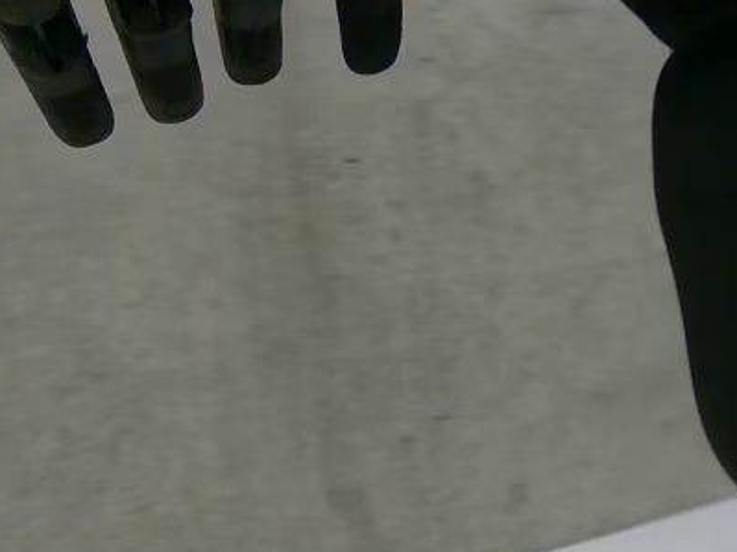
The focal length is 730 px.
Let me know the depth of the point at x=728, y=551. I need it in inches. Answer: Maybe 27.7 inches.
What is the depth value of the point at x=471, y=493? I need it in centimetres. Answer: 72.5 centimetres.
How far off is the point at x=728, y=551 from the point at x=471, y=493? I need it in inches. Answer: approx 10.7 inches
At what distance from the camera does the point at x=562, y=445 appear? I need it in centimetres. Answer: About 76.0 centimetres.
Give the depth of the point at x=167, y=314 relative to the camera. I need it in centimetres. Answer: Approximately 63.6 centimetres.
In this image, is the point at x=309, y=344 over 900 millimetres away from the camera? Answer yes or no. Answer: No
